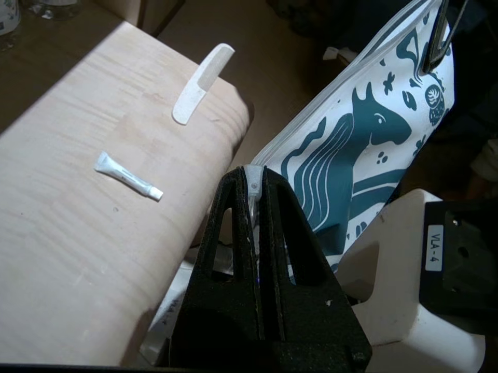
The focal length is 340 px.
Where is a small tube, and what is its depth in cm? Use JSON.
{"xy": [127, 176], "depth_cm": 32.8}
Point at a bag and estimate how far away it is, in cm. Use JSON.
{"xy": [356, 140], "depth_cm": 18.0}
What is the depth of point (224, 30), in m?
1.661
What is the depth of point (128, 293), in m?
0.296
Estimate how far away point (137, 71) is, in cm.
40.3
